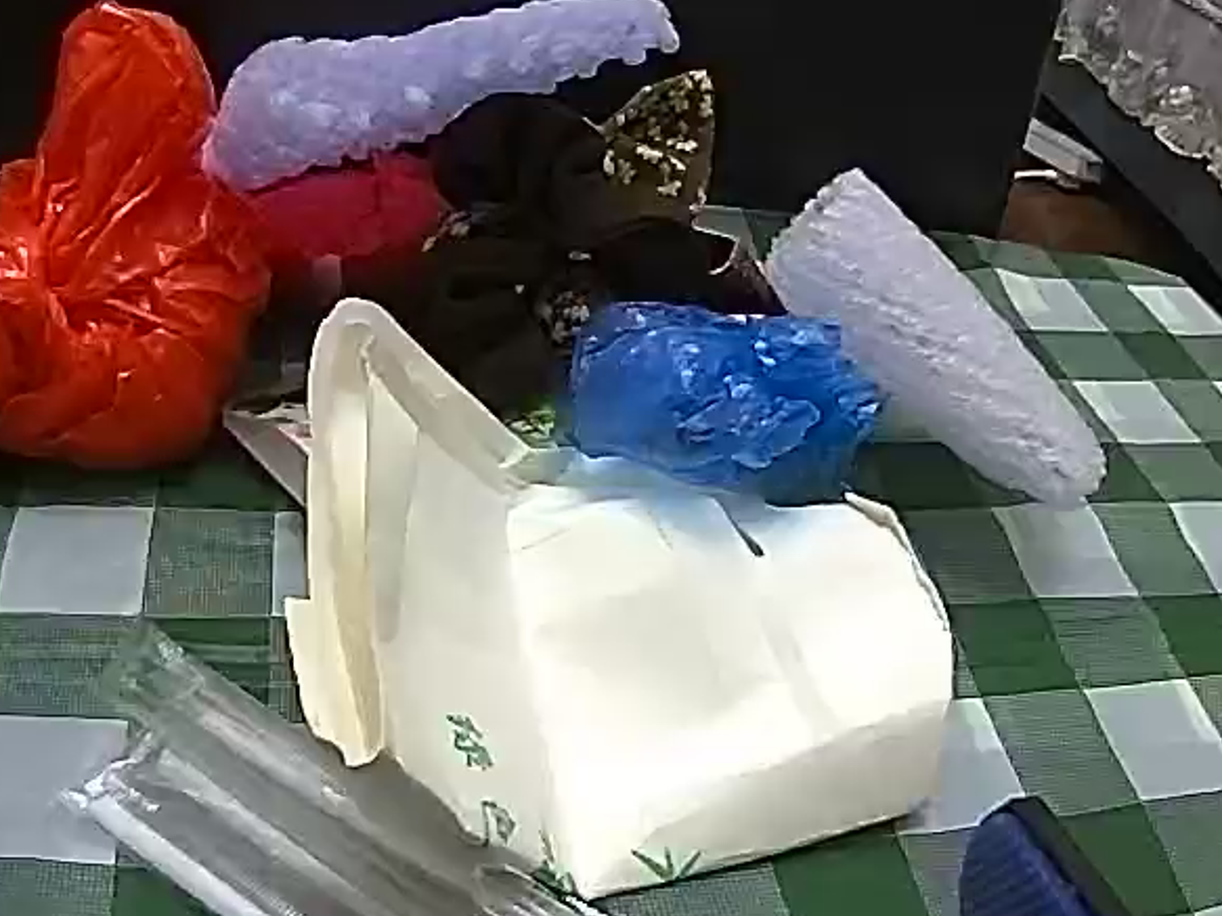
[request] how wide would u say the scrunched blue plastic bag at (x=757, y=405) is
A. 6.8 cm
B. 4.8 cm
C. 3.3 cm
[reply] C.
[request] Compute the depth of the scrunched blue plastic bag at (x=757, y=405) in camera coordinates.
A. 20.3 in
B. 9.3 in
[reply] B.
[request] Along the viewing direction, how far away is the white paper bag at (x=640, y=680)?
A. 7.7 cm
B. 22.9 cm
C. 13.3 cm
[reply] B.
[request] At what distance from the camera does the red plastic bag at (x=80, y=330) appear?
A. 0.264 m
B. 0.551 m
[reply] A.
